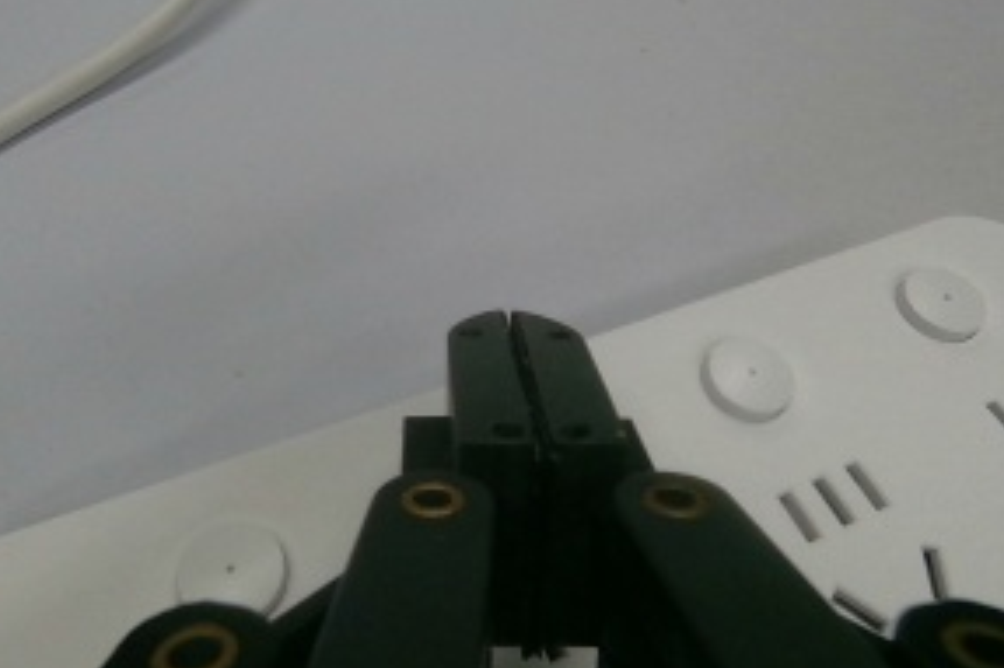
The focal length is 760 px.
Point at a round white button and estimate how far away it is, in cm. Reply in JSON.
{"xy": [746, 372], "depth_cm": 12.1}
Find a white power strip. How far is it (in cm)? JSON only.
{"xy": [911, 393], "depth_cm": 12.2}
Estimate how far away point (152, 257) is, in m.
0.168
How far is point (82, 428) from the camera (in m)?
0.145
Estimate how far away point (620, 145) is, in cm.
19.5
